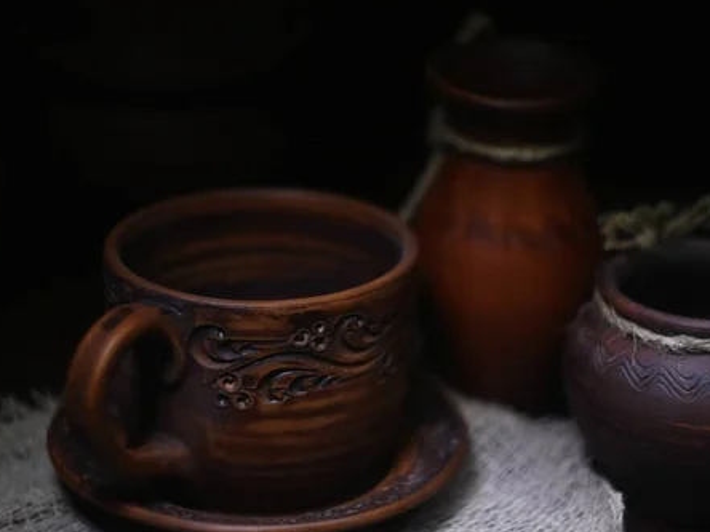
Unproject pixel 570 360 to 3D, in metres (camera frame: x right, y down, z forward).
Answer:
(0.11, 0.05, 0.69)

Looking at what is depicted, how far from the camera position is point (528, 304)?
738 mm

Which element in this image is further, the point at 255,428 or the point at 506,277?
the point at 506,277

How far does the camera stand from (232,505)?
64 cm

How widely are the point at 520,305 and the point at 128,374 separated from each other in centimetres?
22

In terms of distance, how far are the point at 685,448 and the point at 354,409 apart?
16 centimetres

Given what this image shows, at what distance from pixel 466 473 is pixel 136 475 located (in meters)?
0.19

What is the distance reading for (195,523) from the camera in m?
0.62

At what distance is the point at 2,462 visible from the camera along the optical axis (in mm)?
716

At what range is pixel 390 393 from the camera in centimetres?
66

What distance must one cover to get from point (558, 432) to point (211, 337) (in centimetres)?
24

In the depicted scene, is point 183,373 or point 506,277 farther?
point 506,277

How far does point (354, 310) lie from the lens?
0.63m

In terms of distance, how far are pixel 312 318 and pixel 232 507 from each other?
102 millimetres

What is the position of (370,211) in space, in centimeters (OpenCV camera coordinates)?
(1, -3, 72)

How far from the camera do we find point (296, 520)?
0.63m

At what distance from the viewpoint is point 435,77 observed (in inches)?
29.3

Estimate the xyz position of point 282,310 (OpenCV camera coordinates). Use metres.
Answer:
(-0.03, 0.02, 0.61)

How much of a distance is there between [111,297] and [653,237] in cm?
28

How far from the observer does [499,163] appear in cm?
74
